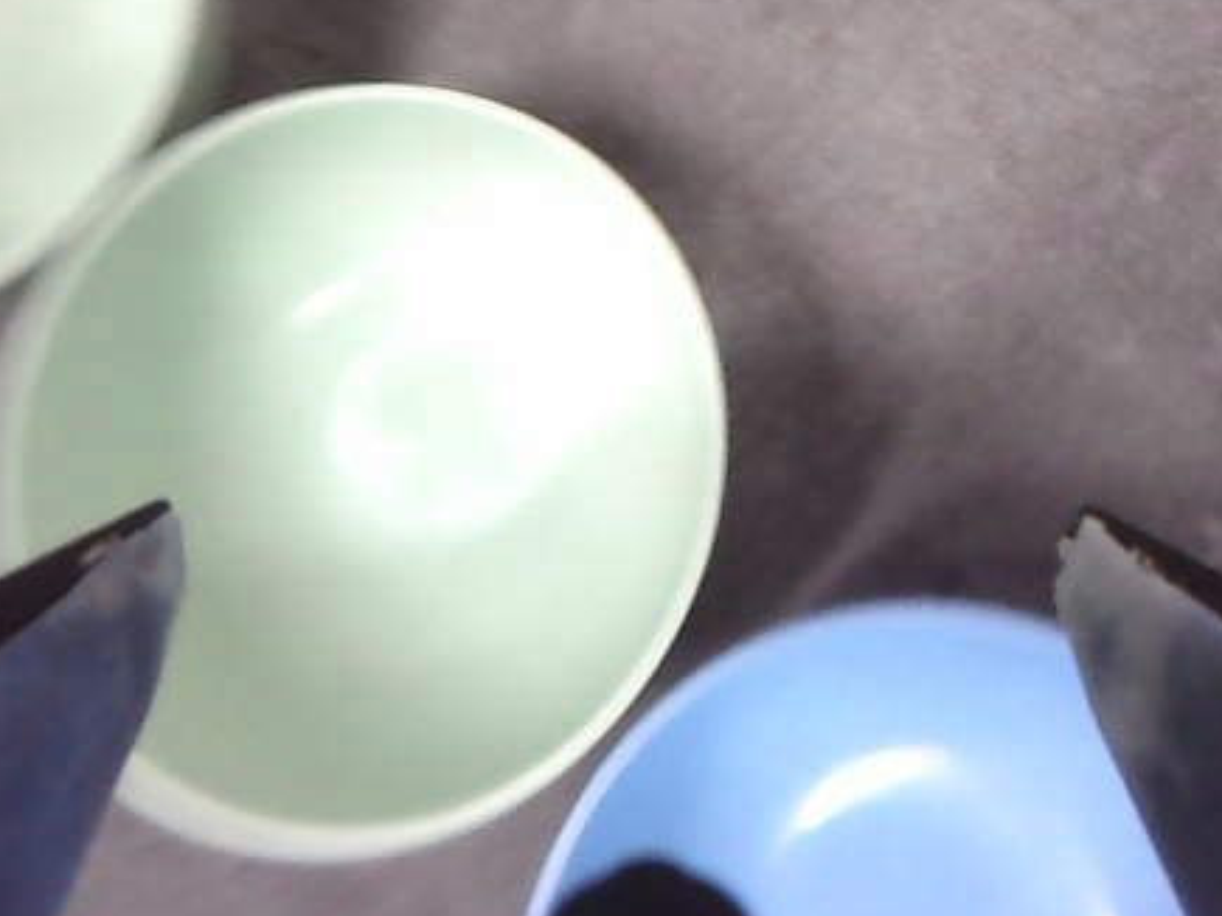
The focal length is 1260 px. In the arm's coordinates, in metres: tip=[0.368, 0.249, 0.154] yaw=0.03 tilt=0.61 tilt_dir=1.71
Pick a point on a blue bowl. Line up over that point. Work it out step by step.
Blue bowl: pixel (891, 774)
Where the gripper would land: (665, 558)
Error right in the image ≈ 0.043 m
Error up in the image ≈ -0.040 m
Image right, in the arm's axes = (cos(yaw), sin(yaw)) = (cos(0.03), sin(0.03)) = (1.000, 0.030)
Image up, in the arm's axes = (-sin(yaw), cos(yaw)) = (-0.030, 1.000)
Move = error right × image right + error up × image up = 0.043 × (1.000, 0.030) + (-0.040) × (-0.030, 1.000) = (0.044, -0.039) m
New position = tip + move = (0.368, 0.249) + (0.044, -0.039) = (0.412, 0.210) m
Length of the move = √(0.044² + (-0.039)²) = 0.059 m
Lined up to begin with (within 0.02 m)? 0.059 ≥ 0.02, so no
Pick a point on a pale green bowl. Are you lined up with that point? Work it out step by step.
Pale green bowl: pixel (377, 324)
Where the gripper would land: (665, 558)
Error right in the image ≈ -0.067 m
Error up in the image ≈ 0.052 m
Image right, in the arm's axes = (cos(yaw), sin(yaw)) = (cos(0.03), sin(0.03)) = (1.000, 0.030)
Image up, in the arm's axes = (-sin(yaw), cos(yaw)) = (-0.030, 1.000)
Move = error right × image right + error up × image up = -0.067 × (1.000, 0.030) + 0.052 × (-0.030, 1.000) = (-0.069, 0.050) m
New position = tip + move = (0.368, 0.249) + (-0.069, 0.050) = (0.299, 0.299) m
Length of the move = √((-0.069)² + 0.050²) = 0.085 m
Lined up (within 0.02 m)? 0.085 ≥ 0.02, so no
